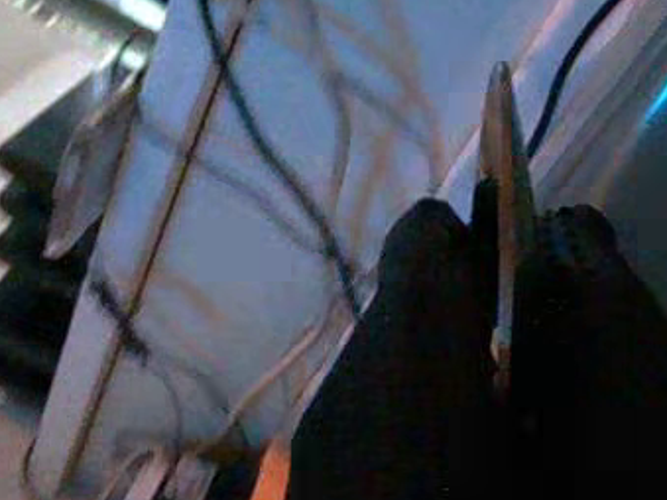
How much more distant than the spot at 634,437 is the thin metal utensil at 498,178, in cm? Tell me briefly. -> Close to 3 centimeters.
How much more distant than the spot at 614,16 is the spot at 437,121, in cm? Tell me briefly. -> Close to 9 centimeters.
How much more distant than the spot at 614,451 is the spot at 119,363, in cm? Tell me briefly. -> Close to 66 centimeters.
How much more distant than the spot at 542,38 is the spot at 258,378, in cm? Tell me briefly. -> Close to 26 centimeters.
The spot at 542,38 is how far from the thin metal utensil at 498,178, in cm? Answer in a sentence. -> They're about 36 centimeters apart.
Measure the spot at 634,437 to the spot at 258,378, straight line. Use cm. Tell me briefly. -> Around 62 centimeters.
